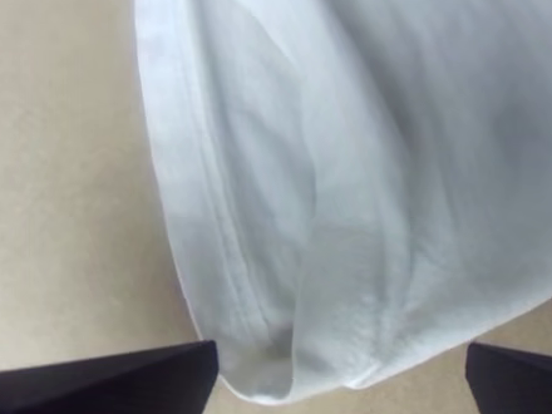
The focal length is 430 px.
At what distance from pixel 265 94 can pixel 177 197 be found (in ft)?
0.15

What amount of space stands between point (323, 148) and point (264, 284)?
0.05m

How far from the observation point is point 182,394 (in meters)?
0.09

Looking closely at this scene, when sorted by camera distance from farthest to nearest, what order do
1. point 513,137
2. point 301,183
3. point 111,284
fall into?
point 513,137, point 301,183, point 111,284

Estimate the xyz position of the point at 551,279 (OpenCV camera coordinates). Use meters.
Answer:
(0.115, 0.029, 0.154)

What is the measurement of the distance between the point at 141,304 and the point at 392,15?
5.96 inches

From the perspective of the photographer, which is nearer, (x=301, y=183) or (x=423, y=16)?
(x=301, y=183)

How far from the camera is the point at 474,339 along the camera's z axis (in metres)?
0.14

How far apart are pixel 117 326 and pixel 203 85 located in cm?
8.3

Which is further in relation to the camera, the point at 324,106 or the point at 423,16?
the point at 423,16

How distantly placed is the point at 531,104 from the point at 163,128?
165 mm

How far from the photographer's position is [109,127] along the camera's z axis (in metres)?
0.13

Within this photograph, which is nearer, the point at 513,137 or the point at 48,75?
the point at 48,75

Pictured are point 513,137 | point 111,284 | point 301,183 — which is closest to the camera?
point 111,284

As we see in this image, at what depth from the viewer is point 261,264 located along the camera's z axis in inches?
5.25

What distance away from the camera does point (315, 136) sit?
148mm

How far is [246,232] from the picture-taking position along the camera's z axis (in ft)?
0.44

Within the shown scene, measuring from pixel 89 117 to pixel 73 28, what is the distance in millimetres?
40

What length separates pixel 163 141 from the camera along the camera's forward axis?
5.39 inches

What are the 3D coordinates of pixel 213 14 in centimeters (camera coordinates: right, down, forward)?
(-2.5, -7.3, 15.3)

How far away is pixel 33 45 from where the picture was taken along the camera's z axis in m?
0.14

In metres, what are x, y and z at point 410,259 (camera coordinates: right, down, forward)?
(0.046, 0.018, 0.142)

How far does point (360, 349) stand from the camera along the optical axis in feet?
0.42
